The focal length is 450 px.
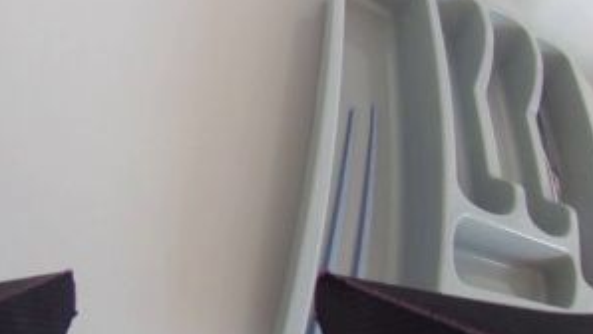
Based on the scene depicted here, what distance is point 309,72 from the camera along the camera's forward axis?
1.101ft

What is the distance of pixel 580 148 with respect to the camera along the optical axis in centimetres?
37.3

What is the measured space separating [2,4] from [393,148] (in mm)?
308

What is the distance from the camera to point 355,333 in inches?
3.51

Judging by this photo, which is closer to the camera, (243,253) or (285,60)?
(243,253)

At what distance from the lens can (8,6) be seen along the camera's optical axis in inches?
10.66

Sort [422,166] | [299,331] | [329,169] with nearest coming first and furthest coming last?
[299,331] → [329,169] → [422,166]

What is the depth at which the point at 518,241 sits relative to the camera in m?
0.28

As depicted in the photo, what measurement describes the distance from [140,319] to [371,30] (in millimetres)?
302

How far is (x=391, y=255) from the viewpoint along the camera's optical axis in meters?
0.28

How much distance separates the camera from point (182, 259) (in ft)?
0.76

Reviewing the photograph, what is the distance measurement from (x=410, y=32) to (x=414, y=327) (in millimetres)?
331

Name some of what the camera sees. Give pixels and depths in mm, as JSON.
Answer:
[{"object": "organizer", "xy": [323, 167], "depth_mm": 236}]

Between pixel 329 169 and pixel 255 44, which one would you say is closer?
pixel 329 169

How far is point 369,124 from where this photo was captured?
0.33m

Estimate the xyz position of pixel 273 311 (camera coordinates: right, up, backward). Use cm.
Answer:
(-1.0, -7.8, -23.6)

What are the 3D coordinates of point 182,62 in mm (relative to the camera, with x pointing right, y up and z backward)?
(-77, 72, -298)

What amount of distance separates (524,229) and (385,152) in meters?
0.11
